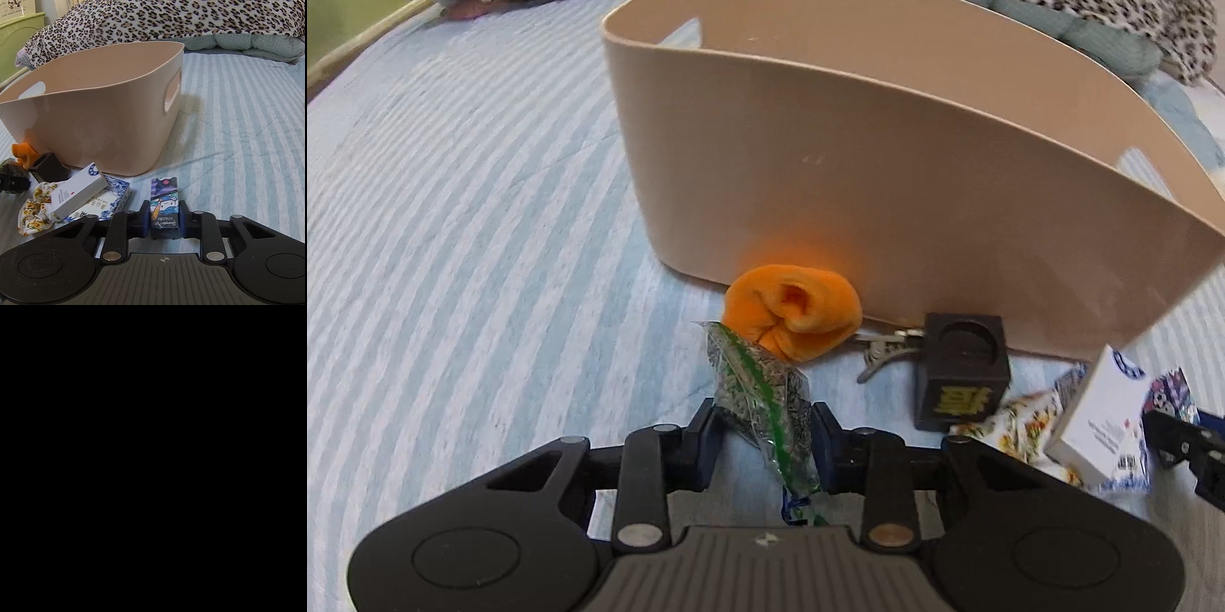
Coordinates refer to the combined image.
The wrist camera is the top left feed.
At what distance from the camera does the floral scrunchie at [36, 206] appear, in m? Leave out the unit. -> 0.159
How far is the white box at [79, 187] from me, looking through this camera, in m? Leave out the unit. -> 0.149
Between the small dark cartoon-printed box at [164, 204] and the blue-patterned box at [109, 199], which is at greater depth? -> blue-patterned box
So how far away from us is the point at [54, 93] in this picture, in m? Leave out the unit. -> 0.124
